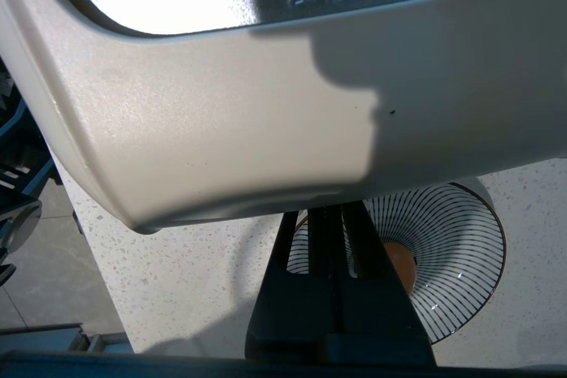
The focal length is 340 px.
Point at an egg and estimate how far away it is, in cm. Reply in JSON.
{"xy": [399, 255], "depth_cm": 24.9}
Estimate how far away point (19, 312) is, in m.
1.51
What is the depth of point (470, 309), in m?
0.29
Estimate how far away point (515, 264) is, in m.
0.31
